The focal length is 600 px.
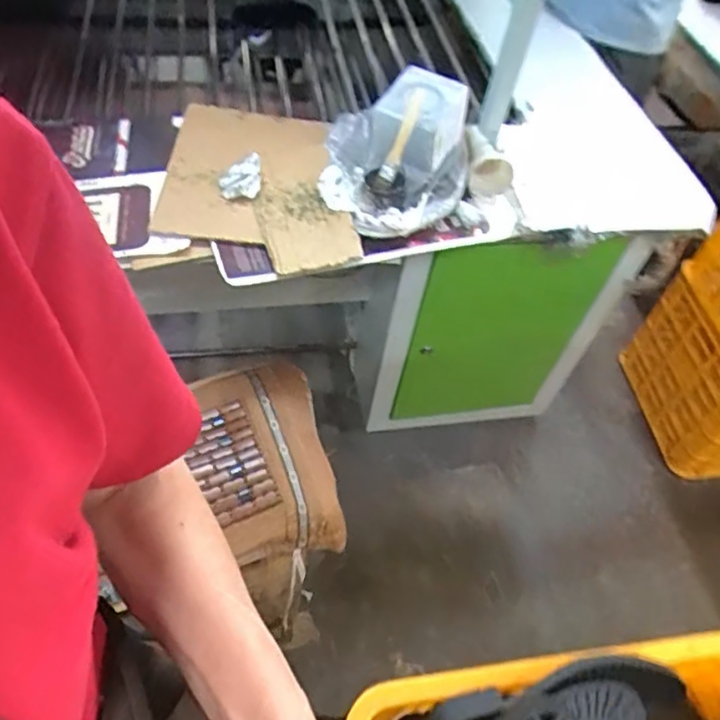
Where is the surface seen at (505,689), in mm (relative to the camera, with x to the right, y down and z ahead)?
(132, 298, 545)

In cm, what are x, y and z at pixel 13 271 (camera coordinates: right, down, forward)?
(-11.4, -2.9, 19.9)

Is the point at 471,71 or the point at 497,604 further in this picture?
the point at 471,71

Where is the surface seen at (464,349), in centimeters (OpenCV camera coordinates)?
(24.2, -2.4, 139.5)

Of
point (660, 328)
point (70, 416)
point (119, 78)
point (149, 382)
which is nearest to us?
point (70, 416)

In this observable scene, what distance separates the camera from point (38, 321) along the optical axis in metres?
0.208

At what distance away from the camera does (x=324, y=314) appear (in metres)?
1.647

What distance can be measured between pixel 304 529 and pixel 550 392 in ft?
2.870

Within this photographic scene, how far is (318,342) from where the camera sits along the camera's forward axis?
5.495 ft

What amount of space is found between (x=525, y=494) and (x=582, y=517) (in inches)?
5.79

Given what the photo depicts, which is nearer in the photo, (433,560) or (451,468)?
(433,560)

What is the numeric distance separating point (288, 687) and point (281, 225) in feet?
2.215

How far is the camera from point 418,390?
4.790ft

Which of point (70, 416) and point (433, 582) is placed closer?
point (70, 416)

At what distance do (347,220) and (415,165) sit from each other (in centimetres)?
14.7

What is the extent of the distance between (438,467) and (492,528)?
0.203 meters

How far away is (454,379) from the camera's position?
56.88 inches

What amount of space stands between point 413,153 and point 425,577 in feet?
2.983

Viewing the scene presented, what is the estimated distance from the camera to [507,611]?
1289 millimetres

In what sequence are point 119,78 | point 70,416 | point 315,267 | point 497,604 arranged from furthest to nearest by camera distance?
point 119,78
point 497,604
point 315,267
point 70,416

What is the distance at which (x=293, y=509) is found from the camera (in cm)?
79.1

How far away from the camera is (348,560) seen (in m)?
1.398

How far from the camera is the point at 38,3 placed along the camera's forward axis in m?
1.385
